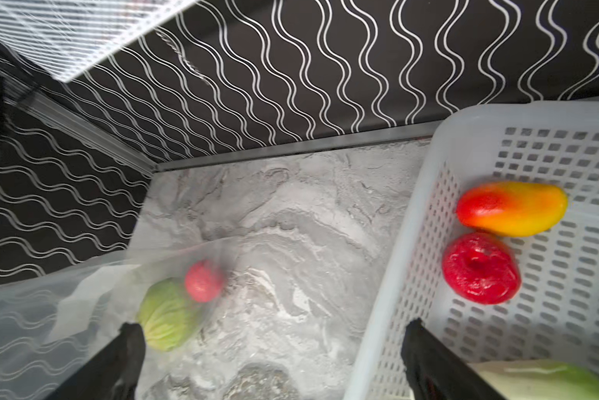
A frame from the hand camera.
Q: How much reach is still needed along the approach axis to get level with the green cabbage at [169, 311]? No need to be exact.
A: 20 centimetres
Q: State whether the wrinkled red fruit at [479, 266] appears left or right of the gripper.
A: right
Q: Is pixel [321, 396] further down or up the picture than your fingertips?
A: down
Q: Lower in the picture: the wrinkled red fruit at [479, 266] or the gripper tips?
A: the gripper tips
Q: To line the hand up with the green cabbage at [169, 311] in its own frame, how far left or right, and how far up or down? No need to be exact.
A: left 15 centimetres; down 23 centimetres
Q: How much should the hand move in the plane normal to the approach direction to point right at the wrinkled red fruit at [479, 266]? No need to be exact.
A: right 19 centimetres; down 7 centimetres
